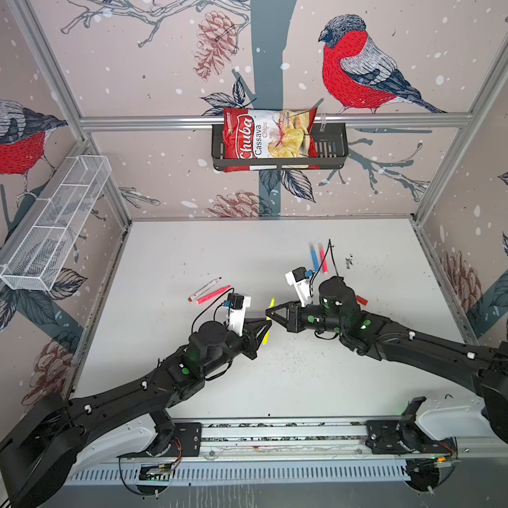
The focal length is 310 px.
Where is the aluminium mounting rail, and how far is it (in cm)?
(224, 440), 75.7 cm
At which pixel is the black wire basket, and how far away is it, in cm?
(332, 140), 96.1 cm
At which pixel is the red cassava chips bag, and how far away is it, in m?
(250, 132), 0.891 m
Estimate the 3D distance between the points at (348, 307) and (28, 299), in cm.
76.5
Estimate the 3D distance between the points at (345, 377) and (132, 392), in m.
0.568
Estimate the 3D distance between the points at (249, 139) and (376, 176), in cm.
52.7
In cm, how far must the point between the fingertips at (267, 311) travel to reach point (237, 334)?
11.3
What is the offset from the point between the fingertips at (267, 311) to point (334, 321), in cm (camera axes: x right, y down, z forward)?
13.5, -0.9, -13.4
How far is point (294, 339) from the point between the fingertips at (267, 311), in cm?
19.3
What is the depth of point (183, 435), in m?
0.746
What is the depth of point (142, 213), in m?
1.254
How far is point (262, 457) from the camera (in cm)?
72.7
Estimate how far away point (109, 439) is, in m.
0.536
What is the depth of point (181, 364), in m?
0.625
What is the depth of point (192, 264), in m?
1.094
